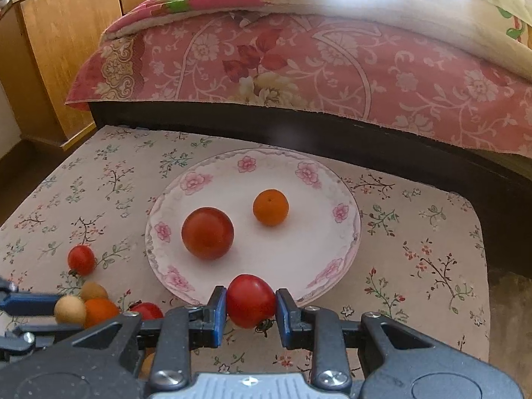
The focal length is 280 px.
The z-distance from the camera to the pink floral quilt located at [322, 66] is 262 millimeters.
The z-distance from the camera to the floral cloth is 222 millimeters.
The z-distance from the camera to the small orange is 245 millimeters.
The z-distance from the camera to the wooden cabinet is 555 millimeters.
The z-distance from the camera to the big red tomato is 219 millimeters.
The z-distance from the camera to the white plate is 214 millimeters.
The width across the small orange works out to 32 millimeters.
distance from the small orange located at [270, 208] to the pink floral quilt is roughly 172 millimeters
